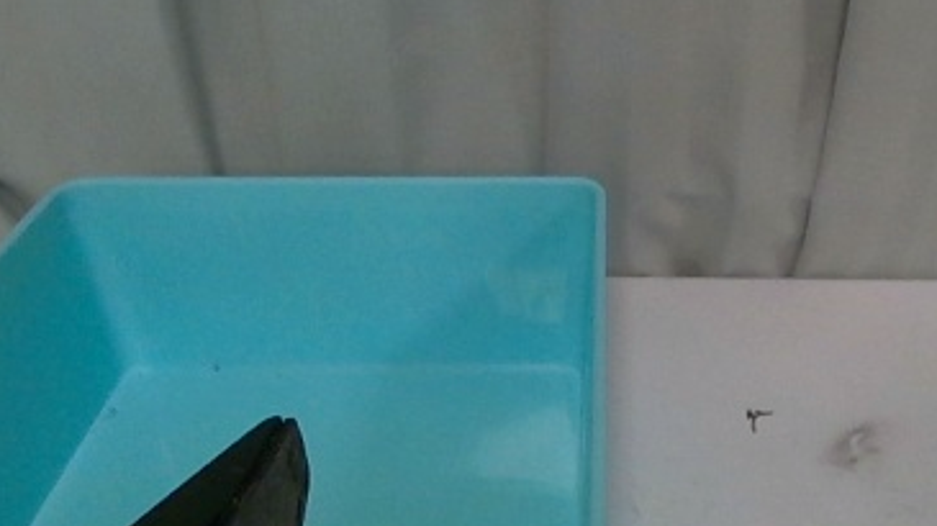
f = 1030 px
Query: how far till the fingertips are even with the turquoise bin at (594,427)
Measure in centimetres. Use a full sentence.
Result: Counting only the direction the gripper points, the turquoise bin at (594,427) is ahead of the jaw tips by 17.5 centimetres.
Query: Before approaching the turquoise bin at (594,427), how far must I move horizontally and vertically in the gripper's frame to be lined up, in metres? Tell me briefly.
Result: It's 0.014 metres to the left and 0.157 metres down.
